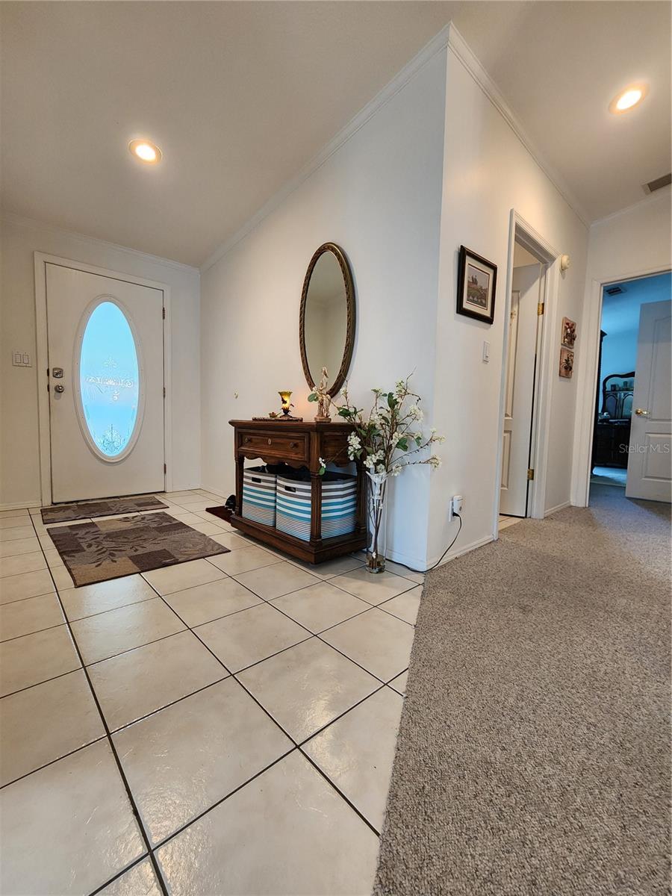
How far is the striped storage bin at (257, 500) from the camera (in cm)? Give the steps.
Opposite edges: (259, 466), (258, 523)
Real size: about 36.2 cm
Apparent size = sqrt((259 - 258)^2 + (523 - 466)^2) = 57 px
Focal length: about 360 px
Depth = focal length * real size / apparent size = 360 * 36.2 / 57 = 228.6 cm
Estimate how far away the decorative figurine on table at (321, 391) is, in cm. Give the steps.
Opposite edges: (322, 369), (329, 420)
Real size: about 32.1 cm
Apparent size = sqrt((329 - 322)^2 + (420 - 369)^2) = 51 px
Depth = focal length * real size / apparent size = 360 * 32.1 / 51 = 226.6 cm
